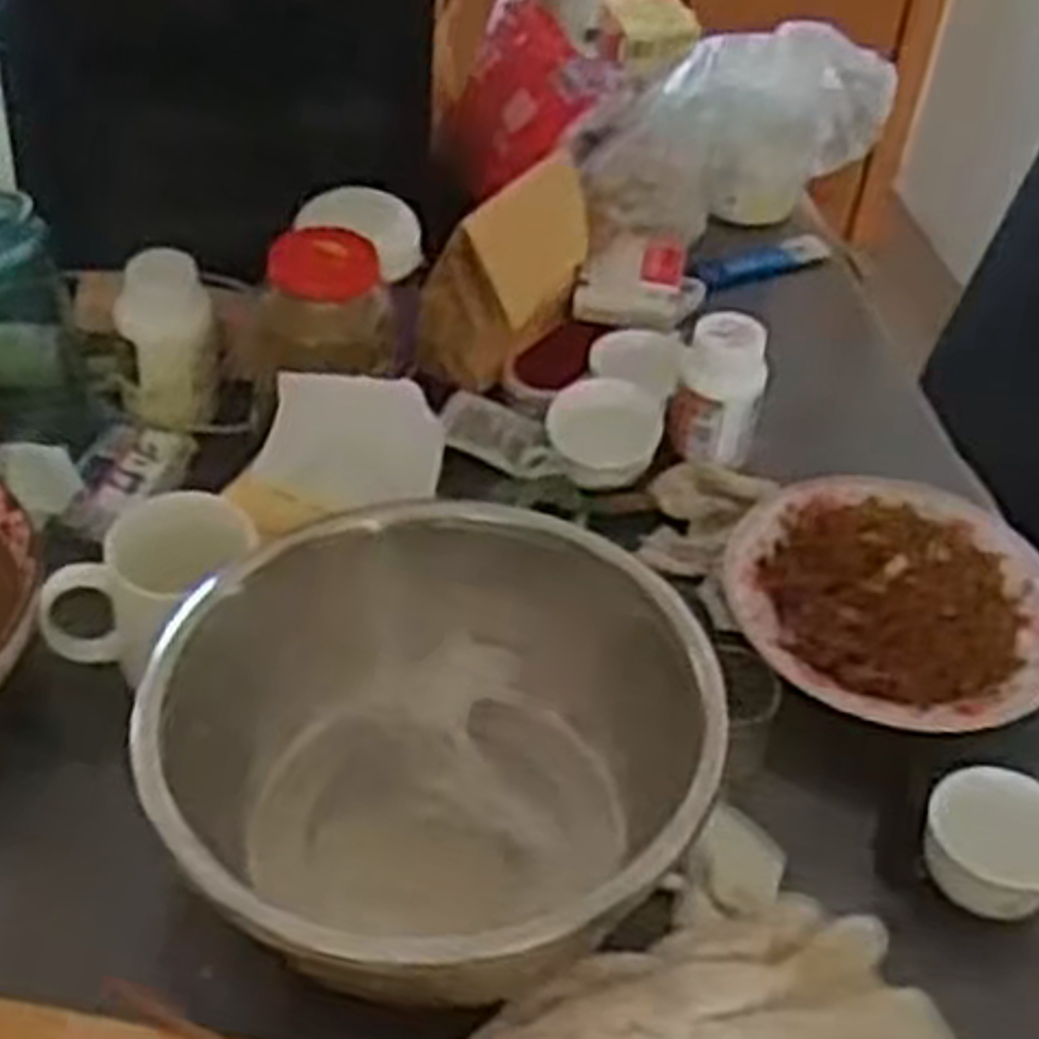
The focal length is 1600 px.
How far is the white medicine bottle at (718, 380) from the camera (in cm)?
96.1
